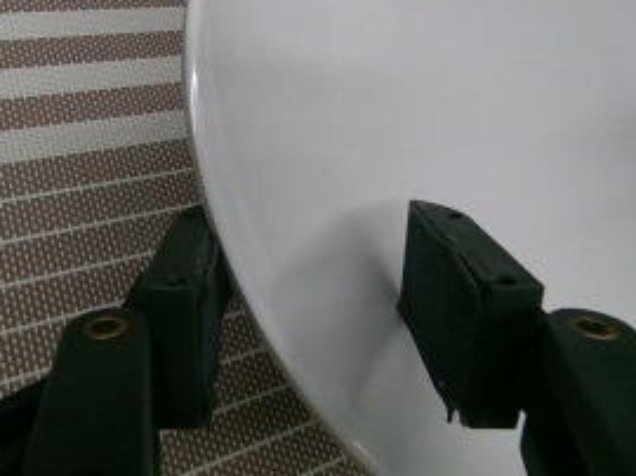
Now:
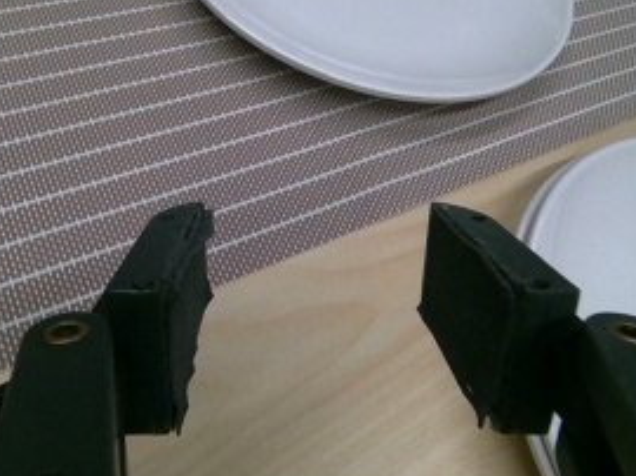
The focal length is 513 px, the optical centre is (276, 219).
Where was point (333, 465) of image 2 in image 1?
out of view
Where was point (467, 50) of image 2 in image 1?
hidden
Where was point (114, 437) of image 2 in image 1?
on the gripper
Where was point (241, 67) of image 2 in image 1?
hidden
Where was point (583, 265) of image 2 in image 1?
out of view
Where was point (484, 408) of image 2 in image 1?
on the gripper
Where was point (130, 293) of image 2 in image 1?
on the gripper
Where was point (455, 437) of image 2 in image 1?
out of view
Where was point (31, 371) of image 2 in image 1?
on the gripper
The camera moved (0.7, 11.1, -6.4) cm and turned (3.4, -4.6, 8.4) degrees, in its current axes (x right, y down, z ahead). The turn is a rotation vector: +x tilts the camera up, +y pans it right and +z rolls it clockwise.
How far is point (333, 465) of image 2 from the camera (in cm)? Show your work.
Same point in image 1: out of view, so can't triangulate
Depth by eye: about 15.4 cm
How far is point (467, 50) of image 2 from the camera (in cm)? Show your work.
Same point in image 1: hidden, so can't triangulate
Depth by eye: about 24.3 cm
